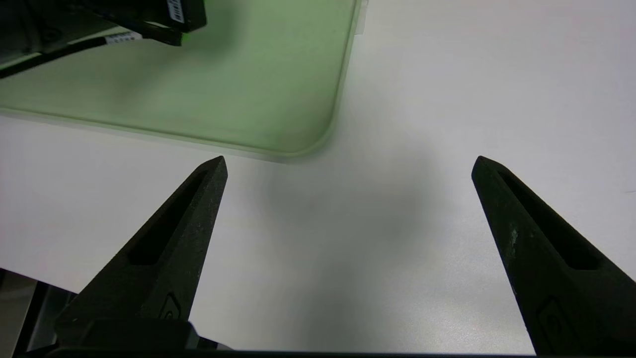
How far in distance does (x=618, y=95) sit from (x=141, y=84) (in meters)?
0.37

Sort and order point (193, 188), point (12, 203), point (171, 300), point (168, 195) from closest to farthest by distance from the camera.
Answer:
point (171, 300), point (193, 188), point (168, 195), point (12, 203)

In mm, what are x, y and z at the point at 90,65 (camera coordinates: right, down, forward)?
(-222, -112, 308)

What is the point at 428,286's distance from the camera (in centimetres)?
21.2

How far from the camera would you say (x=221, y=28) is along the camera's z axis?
28.1 cm

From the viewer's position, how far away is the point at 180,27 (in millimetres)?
189

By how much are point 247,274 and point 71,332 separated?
18.9 cm

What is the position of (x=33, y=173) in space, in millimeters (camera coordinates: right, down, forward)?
(-273, -7, 303)

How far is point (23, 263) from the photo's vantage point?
28.7 centimetres

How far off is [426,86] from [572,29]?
0.342 ft

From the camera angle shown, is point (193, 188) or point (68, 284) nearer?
point (193, 188)

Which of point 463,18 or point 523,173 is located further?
point 463,18

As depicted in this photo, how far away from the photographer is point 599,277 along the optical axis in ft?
0.22

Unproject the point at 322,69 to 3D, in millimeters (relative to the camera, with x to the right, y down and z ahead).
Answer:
(2, -88, 254)

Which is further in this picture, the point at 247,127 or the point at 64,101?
the point at 64,101

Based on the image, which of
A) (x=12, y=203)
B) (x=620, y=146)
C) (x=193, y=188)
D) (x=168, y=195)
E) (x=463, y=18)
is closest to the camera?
(x=193, y=188)

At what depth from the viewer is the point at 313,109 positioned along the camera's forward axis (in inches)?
9.83

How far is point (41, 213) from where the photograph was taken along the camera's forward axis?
11.52 inches

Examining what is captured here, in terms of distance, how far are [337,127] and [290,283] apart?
0.393 ft

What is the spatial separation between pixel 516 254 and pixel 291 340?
181 millimetres

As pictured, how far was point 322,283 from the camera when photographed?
0.23 meters

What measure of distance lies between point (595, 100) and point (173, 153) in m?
0.31

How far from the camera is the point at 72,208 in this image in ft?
0.94
